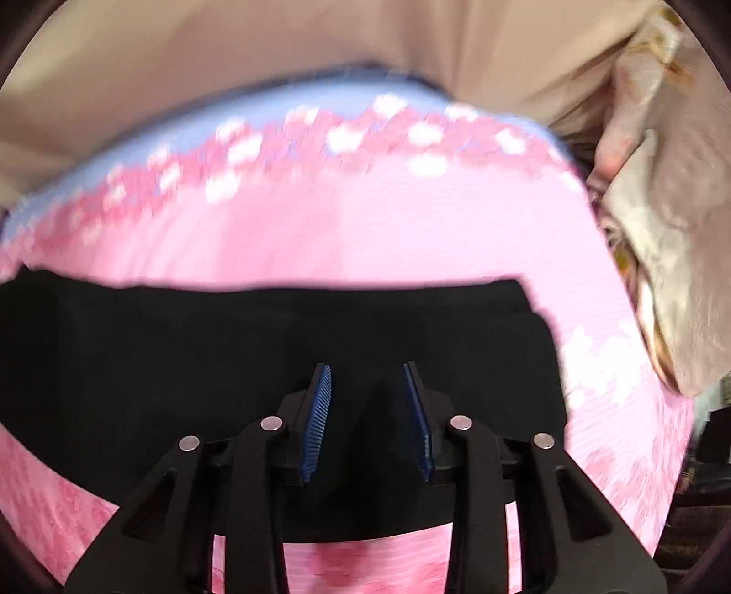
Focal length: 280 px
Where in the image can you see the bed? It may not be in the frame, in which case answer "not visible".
[366, 238]

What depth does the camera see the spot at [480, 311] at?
190 mm

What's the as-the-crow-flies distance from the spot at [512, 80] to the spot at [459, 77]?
75 mm

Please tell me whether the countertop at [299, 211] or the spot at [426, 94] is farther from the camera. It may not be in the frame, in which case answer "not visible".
not visible

